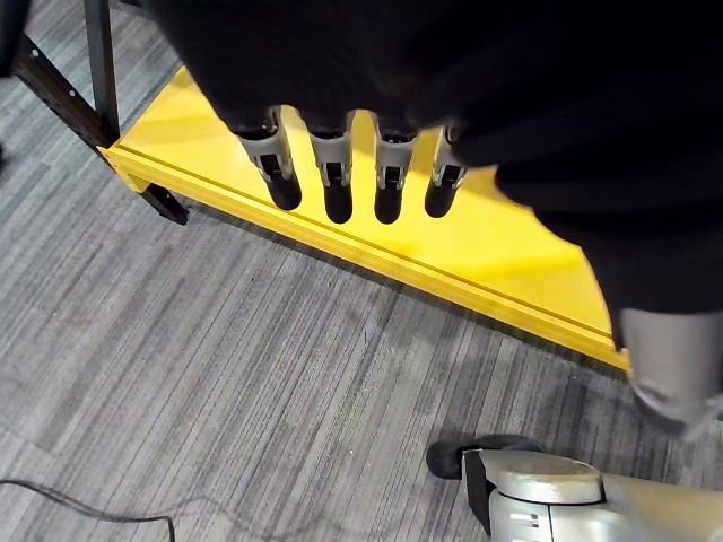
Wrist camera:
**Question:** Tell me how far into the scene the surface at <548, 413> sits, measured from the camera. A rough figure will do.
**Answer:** Depth: 0.55 m.

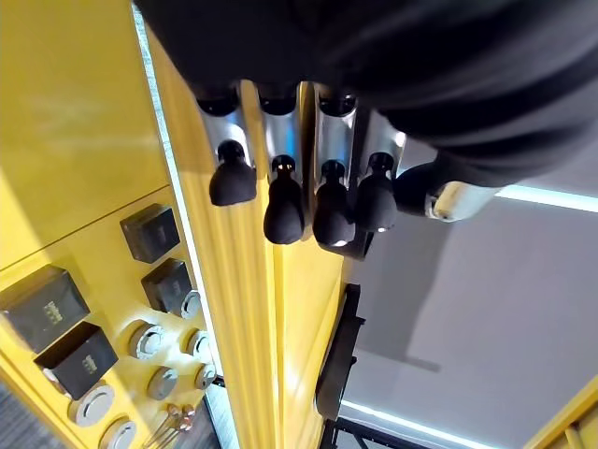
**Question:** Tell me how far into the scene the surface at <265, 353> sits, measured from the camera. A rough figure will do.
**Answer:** Depth: 0.19 m.

